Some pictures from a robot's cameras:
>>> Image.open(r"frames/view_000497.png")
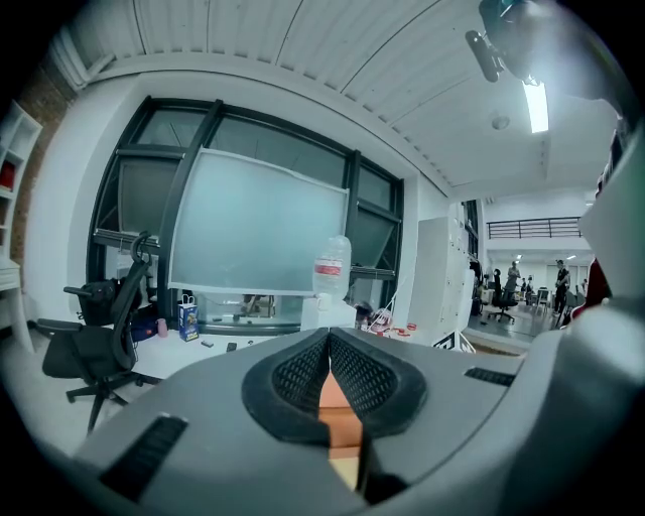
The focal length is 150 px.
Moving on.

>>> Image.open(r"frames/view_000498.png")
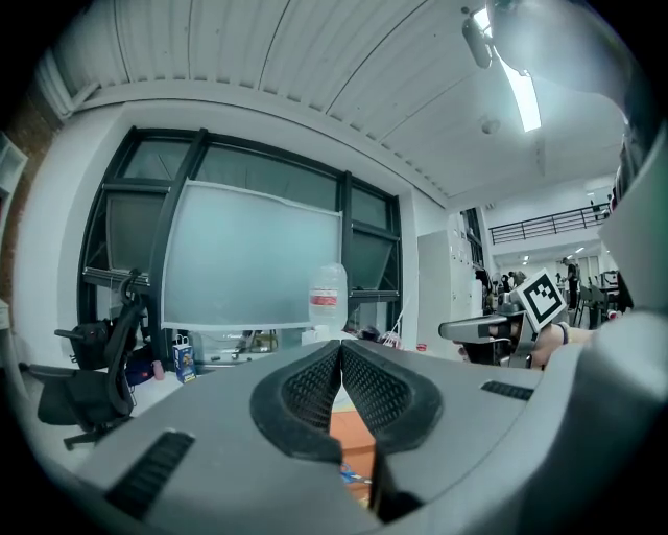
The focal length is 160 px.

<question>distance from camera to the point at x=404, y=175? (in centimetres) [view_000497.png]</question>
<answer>about 199 cm</answer>
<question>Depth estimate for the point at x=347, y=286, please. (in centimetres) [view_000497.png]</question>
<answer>about 105 cm</answer>
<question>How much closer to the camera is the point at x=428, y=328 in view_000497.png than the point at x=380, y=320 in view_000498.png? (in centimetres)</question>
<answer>75 cm</answer>
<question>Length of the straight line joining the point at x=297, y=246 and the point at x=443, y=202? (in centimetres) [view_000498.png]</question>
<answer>about 273 cm</answer>
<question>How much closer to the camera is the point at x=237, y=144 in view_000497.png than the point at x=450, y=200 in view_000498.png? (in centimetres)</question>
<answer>134 cm</answer>
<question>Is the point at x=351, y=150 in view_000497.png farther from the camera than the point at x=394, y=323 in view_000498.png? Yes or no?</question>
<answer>no</answer>
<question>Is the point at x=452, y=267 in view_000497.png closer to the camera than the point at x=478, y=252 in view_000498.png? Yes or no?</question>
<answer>yes</answer>
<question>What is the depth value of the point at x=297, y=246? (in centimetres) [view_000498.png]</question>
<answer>about 149 cm</answer>
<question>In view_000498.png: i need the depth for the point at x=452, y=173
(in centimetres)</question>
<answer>about 190 cm</answer>
